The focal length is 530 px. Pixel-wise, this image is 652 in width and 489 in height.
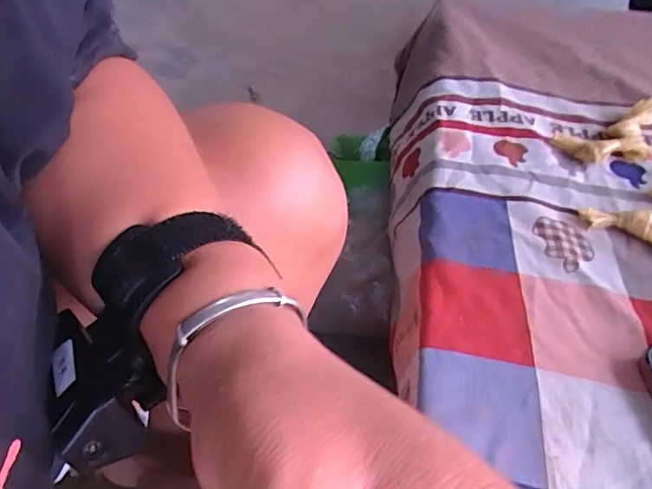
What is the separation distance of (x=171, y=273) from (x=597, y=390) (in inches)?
11.51

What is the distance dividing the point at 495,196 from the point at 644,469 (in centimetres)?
22.4

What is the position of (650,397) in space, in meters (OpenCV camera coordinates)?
(0.196, 0.094, 0.355)

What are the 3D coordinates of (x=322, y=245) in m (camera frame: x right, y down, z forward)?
(-0.003, 0.001, 0.342)

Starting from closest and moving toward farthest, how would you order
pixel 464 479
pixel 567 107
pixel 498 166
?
pixel 464 479 → pixel 498 166 → pixel 567 107

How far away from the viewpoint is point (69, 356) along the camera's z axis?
206 mm

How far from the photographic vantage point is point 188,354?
168 mm

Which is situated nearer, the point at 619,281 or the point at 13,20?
the point at 13,20

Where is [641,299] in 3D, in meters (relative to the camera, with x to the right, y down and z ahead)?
(0.222, 0.039, 0.414)

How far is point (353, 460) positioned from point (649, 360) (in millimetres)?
309

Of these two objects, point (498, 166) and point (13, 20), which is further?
point (498, 166)

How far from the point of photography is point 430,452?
0.128m

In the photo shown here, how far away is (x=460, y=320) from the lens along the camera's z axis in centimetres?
38.3

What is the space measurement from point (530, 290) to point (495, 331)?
61 mm

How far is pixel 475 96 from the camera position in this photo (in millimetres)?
589

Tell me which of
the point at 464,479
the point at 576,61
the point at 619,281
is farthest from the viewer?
the point at 576,61

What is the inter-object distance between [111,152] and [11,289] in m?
0.070

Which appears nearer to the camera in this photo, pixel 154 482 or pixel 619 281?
pixel 619 281

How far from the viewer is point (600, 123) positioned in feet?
1.836

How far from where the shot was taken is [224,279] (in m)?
0.183

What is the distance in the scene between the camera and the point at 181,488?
1.919ft

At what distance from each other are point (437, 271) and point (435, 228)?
5.9 cm

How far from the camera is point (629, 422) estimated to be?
1.139ft
